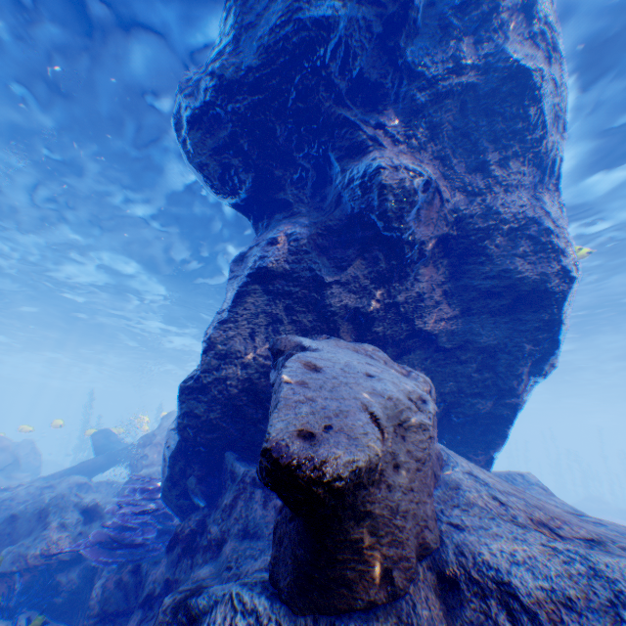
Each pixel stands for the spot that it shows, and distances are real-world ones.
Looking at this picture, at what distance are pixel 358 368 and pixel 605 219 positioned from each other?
48.0 feet

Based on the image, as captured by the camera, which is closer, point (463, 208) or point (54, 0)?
point (463, 208)

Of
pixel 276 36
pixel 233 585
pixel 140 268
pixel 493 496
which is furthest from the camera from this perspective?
pixel 140 268

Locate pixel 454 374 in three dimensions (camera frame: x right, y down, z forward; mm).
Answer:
(2616, 1131, 5793)

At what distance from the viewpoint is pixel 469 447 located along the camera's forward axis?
21.1 feet

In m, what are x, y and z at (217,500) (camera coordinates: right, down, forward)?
(-1.57, 3.09, 5.16)

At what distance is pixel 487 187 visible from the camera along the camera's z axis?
5.27 m

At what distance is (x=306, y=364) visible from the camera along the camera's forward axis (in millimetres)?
2756

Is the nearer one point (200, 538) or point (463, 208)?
point (200, 538)

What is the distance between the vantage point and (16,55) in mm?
7930

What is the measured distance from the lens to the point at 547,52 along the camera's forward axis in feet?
17.3

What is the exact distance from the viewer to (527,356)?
221 inches

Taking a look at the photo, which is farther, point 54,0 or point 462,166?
point 54,0

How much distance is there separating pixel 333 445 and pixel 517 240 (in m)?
5.30

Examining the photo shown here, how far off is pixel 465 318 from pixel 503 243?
4.65ft

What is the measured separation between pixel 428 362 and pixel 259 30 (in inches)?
232

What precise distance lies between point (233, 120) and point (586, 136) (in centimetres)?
1029

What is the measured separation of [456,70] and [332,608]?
6699mm

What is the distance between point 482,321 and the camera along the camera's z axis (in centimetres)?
558

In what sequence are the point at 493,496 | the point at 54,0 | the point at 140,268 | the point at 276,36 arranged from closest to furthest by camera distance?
1. the point at 493,496
2. the point at 276,36
3. the point at 54,0
4. the point at 140,268

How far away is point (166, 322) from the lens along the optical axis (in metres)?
25.2

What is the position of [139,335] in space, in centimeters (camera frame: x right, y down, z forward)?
(-1606, 213, 2895)

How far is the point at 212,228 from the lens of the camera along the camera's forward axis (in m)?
13.9
